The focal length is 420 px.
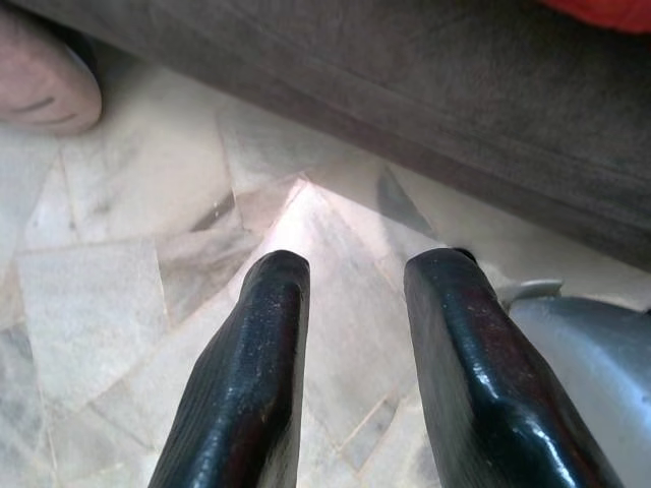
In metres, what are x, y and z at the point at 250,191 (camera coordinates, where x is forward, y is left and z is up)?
(0.708, 0.137, 0.088)

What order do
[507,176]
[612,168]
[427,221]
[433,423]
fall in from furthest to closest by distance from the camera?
[427,221] > [507,176] > [612,168] > [433,423]

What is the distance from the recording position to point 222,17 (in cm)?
29.6

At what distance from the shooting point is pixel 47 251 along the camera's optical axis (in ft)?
2.514

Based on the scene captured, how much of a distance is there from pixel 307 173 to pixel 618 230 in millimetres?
490

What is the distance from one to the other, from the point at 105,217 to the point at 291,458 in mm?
800

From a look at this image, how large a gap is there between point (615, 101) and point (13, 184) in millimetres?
969

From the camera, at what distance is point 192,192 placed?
72.3 cm

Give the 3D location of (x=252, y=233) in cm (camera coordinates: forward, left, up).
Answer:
(70.1, 13.3, 1.6)

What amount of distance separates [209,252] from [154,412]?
0.952 feet

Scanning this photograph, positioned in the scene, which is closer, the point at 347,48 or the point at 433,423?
the point at 433,423

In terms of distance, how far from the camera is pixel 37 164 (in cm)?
79.3

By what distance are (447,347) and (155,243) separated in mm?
738

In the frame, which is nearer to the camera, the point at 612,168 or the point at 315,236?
the point at 612,168

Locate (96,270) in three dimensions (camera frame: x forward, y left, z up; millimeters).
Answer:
(742, 427, -51)

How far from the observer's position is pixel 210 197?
716 mm

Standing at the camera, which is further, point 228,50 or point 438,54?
point 228,50

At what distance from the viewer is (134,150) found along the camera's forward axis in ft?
2.493

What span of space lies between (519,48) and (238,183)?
556 millimetres

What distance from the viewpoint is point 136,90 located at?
0.787 metres

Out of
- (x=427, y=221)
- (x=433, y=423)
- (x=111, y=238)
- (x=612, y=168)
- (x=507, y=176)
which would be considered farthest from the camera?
(x=111, y=238)

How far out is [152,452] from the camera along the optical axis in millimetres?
696

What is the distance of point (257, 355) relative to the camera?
0.197ft
